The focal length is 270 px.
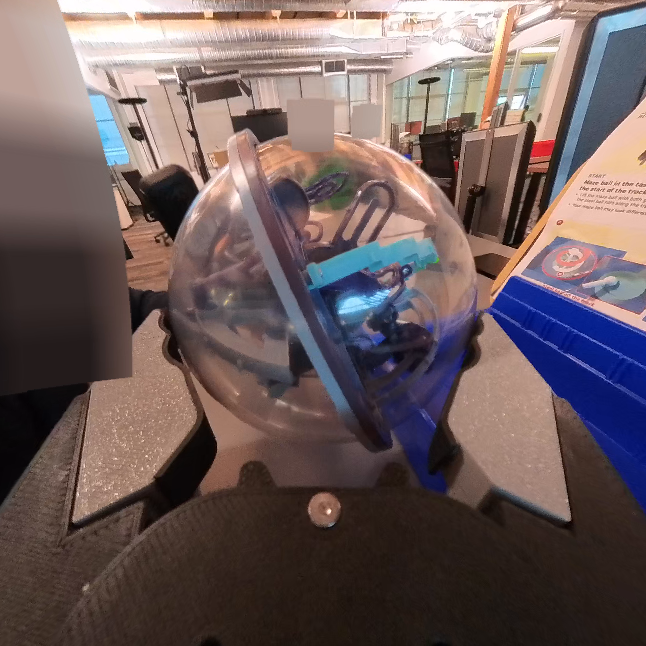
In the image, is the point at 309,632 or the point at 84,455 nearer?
the point at 309,632

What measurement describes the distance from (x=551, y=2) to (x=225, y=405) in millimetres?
7483

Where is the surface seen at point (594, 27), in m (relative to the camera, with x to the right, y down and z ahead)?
(0.444, -0.484, 0.444)

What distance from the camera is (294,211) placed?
9.7 cm

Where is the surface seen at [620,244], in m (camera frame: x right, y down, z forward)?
(0.308, -0.081, 0.280)

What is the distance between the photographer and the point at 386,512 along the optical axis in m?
0.049

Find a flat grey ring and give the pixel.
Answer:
[279, 286]

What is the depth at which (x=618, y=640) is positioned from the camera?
40 millimetres

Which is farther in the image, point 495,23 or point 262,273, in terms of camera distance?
point 495,23

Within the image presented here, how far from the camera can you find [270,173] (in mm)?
101

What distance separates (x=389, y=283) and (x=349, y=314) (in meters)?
0.019

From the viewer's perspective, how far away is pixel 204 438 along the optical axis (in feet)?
0.233

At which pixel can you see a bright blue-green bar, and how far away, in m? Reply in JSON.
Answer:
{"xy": [370, 258], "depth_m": 0.089}

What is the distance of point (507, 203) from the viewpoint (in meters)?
0.770

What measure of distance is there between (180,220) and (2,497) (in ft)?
1.021

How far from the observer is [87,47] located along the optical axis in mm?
4419

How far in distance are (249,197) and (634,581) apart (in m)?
0.115

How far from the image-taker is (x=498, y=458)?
0.062 m

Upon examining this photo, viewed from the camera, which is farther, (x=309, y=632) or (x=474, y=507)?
(x=474, y=507)
